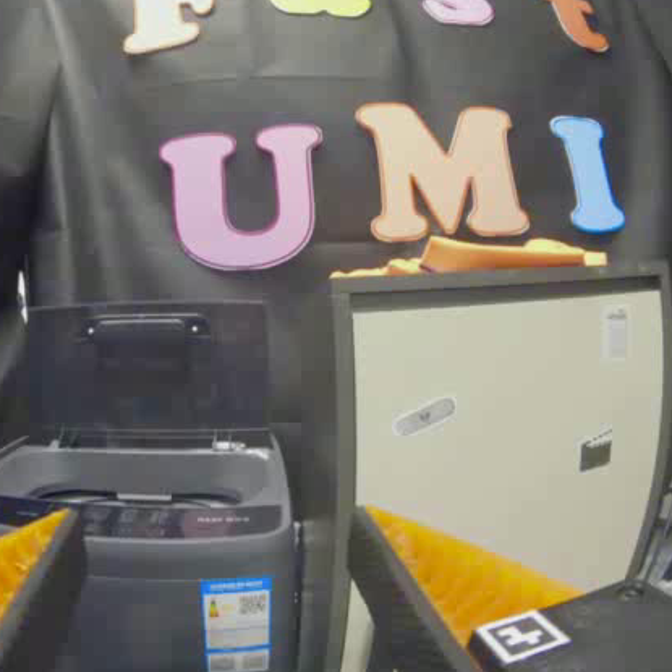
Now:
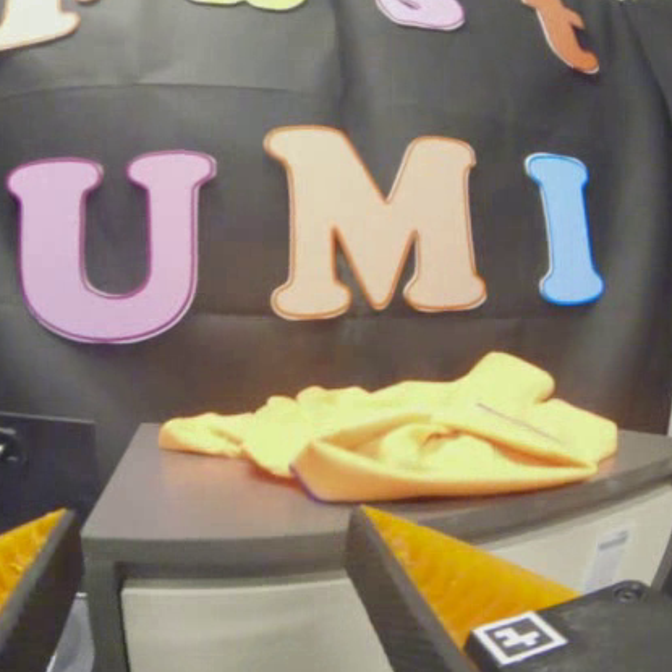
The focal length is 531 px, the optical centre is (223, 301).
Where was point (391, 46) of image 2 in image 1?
[439, 40]
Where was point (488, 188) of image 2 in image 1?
[523, 144]
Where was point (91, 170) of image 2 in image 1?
[227, 141]
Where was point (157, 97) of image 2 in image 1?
[270, 87]
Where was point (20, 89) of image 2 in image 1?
[160, 83]
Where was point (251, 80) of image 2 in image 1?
[339, 71]
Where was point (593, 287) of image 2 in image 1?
[615, 218]
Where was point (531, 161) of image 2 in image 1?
[556, 122]
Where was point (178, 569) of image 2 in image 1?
[383, 296]
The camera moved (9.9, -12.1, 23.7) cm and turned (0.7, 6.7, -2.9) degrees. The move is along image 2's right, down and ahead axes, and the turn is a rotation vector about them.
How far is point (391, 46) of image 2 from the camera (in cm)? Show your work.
In image 1: (439, 40)
Lens distortion: too large to triangulate
Estimated depth ≈ 74.6 cm
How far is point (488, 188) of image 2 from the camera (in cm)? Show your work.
In image 1: (523, 144)
Lens distortion: too large to triangulate
Estimated depth ≈ 73.6 cm
